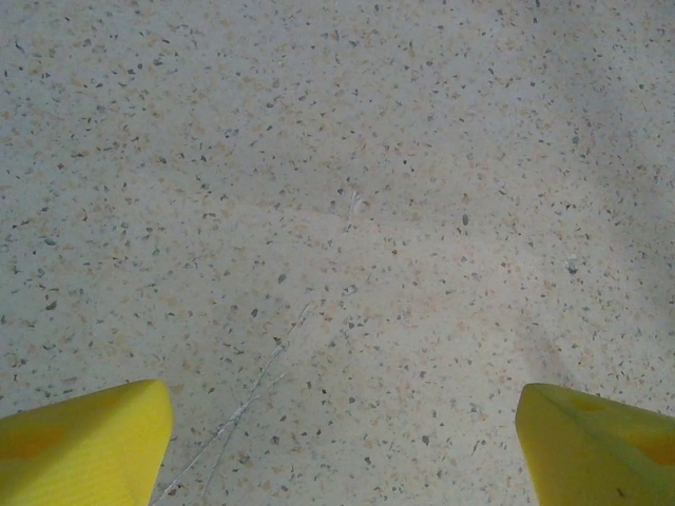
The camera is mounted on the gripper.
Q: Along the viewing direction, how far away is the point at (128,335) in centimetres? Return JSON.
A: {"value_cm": 16.7}
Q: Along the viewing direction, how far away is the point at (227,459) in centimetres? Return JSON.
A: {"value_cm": 16.7}
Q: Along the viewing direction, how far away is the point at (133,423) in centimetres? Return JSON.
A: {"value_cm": 7.9}
